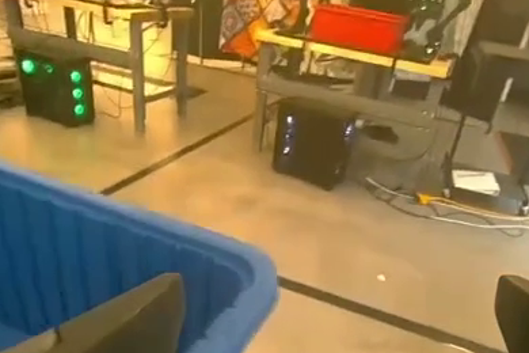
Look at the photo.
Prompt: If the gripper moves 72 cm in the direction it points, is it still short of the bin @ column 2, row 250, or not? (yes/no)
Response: no

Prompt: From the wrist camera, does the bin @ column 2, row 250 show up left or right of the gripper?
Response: left

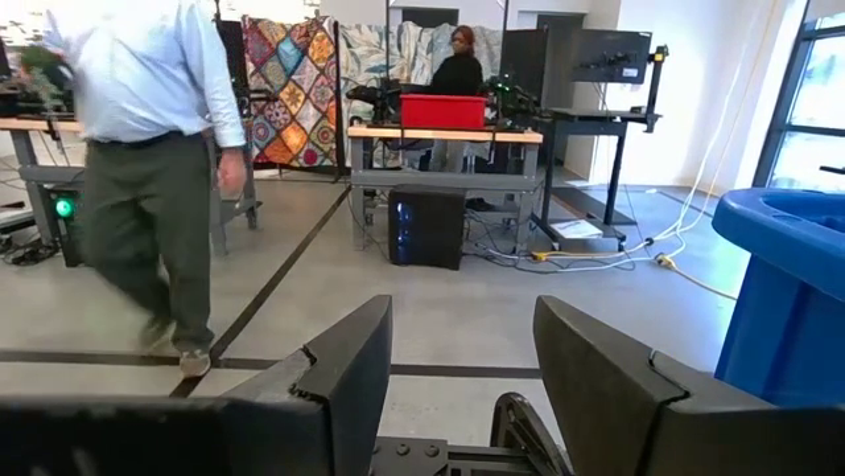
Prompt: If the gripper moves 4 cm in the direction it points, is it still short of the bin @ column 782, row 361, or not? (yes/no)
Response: yes

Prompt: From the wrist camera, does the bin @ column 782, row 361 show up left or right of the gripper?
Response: right

